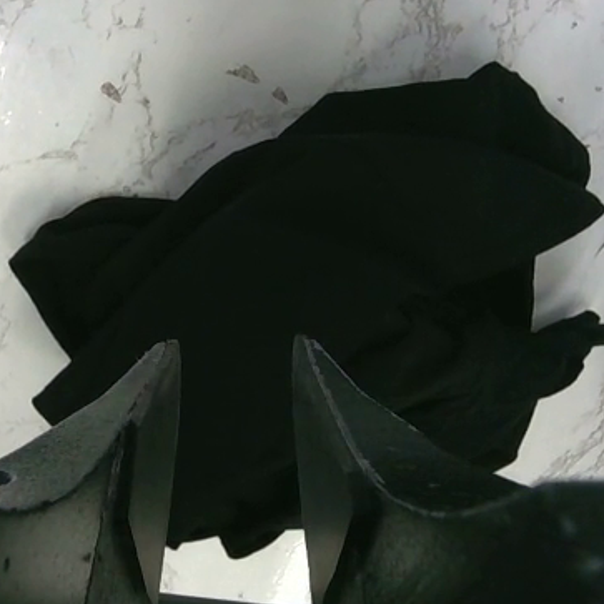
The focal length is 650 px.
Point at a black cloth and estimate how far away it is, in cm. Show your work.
Pixel: (381, 232)
Opposite edges: (39, 410), (596, 218)
Size in the image = √((596 − 39)² + (410 − 218)²) = 589 px
Real size ≈ 26.4 cm
Depth = focal length × real size ÷ size in the image = 650 × 26.4 ÷ 589 = 29.1 cm
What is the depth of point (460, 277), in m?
0.287
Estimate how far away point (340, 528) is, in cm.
8.0
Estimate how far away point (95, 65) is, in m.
0.291
